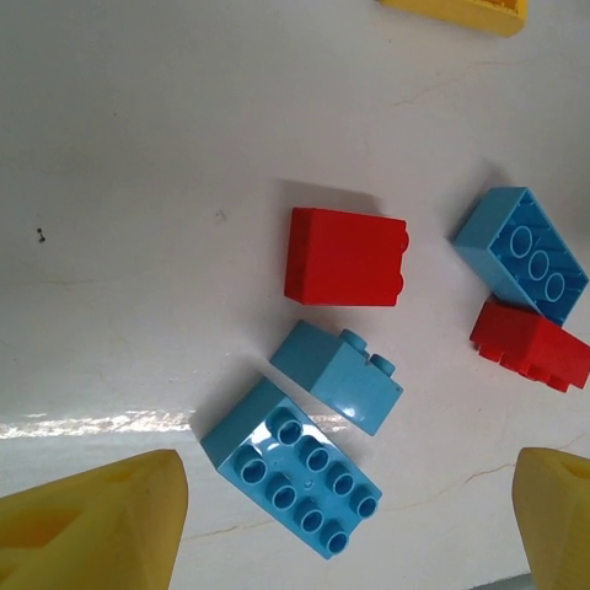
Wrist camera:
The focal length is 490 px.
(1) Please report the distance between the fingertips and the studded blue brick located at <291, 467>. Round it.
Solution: Approx. 0.08 metres.
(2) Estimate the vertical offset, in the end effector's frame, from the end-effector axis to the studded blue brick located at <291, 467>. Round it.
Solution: Down: 0.05 metres.
